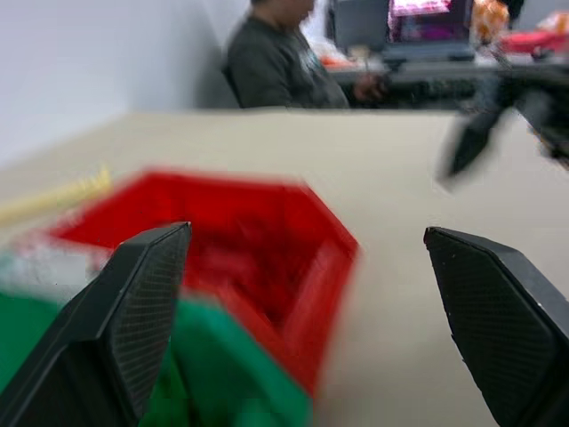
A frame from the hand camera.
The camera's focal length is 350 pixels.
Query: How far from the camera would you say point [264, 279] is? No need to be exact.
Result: ~25 cm
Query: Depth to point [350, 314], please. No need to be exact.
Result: ~24 cm
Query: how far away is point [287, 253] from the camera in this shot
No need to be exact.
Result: ~27 cm
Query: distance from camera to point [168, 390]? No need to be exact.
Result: ~17 cm
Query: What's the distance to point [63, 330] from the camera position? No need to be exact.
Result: ~6 cm
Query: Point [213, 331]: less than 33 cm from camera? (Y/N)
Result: Y
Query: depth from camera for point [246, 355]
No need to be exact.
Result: ~14 cm
